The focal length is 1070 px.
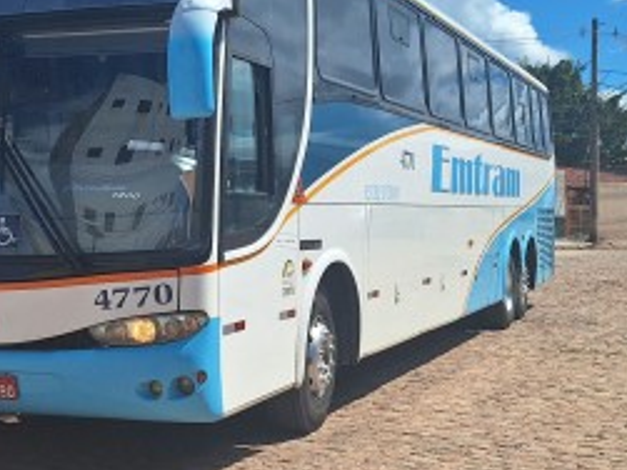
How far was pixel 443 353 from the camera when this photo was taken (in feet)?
40.5

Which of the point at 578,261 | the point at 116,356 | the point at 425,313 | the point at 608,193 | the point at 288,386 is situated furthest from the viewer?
the point at 608,193

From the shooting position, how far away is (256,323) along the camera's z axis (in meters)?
6.49

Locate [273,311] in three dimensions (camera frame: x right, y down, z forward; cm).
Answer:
(-26, 48, 675)

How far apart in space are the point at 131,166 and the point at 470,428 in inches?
141

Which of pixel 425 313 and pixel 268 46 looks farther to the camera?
pixel 425 313

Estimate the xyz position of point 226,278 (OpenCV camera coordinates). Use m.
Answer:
(-0.50, 0.25, 6.07)

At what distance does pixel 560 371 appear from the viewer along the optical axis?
10.9m

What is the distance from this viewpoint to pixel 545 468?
272 inches

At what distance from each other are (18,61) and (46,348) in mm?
1674

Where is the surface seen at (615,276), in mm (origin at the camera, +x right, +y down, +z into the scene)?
(6954, 930, 25604)

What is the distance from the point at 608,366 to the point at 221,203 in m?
6.51

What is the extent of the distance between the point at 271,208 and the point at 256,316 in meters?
0.69

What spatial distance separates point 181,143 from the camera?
19.5 feet

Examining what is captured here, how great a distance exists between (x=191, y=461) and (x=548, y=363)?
5.55m

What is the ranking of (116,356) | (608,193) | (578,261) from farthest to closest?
(608,193) > (578,261) > (116,356)

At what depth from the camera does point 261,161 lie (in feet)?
21.7

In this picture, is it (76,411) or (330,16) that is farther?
(330,16)

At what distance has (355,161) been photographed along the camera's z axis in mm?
8269

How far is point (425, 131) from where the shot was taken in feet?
33.5

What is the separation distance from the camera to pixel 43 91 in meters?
6.01

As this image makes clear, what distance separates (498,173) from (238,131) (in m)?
7.82
